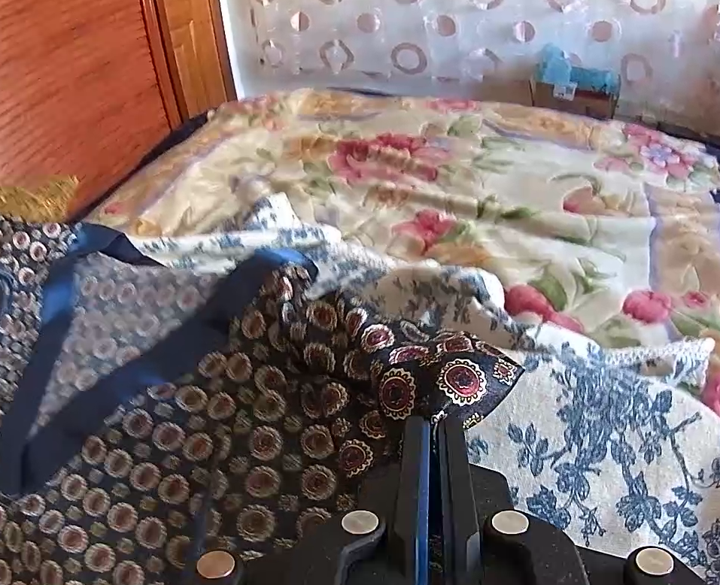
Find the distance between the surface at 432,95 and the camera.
170.3cm
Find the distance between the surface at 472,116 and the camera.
101.5cm
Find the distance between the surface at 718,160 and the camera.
80.2cm
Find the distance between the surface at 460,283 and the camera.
42.7cm
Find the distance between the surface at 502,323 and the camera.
36.9cm
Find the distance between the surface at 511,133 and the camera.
94.3cm
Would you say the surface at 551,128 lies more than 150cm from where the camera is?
no
